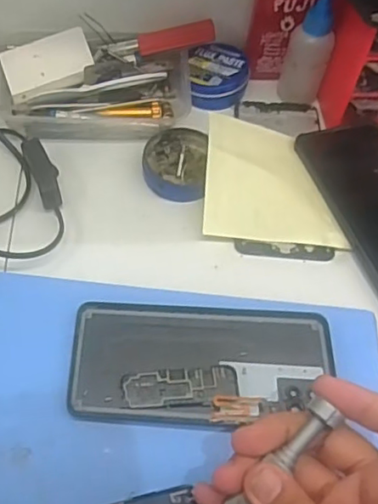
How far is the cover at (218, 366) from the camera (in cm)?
36.1
